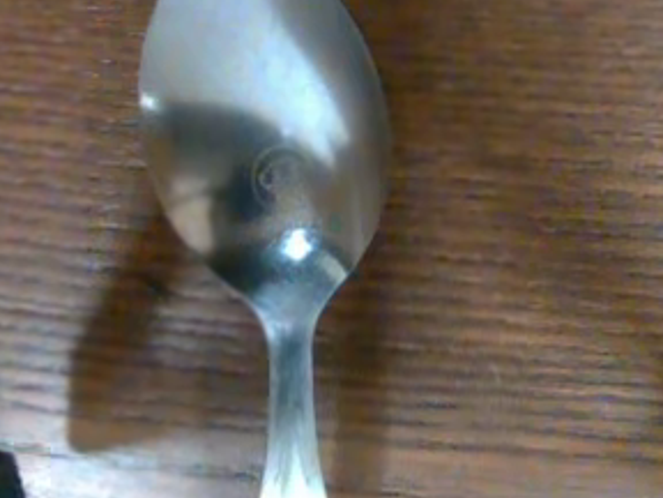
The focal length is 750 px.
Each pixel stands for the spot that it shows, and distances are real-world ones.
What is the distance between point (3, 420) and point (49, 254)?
0.027 metres

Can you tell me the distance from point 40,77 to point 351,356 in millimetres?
53

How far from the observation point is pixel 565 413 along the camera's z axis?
0.097 metres

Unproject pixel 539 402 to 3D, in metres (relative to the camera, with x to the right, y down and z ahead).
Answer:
(0.027, 0.020, 0.097)

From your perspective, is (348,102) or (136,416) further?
(136,416)

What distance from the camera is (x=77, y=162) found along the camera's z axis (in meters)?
0.099

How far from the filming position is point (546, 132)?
0.289ft

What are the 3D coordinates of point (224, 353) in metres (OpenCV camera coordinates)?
(-0.014, 0.014, 0.102)

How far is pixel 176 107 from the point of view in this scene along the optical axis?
8.6 centimetres

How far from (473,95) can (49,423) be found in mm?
74

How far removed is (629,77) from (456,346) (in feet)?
0.130

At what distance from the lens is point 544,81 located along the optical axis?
8.7cm

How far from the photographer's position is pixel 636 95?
0.279 feet

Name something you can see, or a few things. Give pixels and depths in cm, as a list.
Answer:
- spoon (261,130): 8.4 cm

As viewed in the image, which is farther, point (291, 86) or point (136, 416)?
point (136, 416)

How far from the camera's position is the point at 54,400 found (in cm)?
10.9

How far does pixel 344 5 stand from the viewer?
0.287 feet
